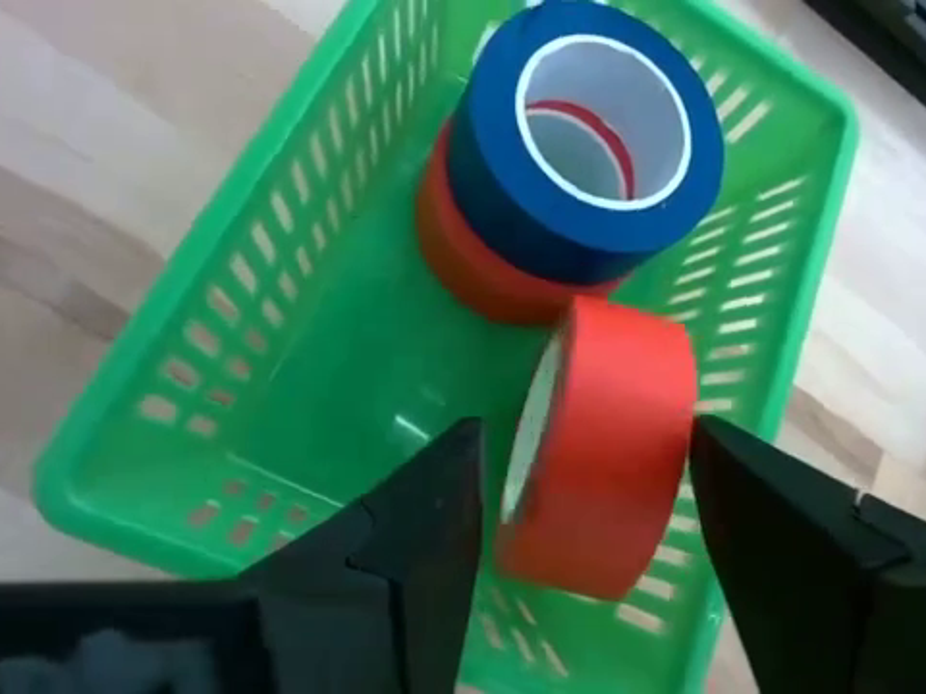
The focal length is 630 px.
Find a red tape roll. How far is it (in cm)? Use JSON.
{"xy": [602, 453], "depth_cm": 10.5}
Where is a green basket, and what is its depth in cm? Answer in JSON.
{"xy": [218, 417], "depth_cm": 13.6}
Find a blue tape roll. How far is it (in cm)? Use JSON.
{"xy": [593, 133], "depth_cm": 14.9}
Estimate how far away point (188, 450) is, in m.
0.13
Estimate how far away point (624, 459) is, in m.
0.10
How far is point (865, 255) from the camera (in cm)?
23.0
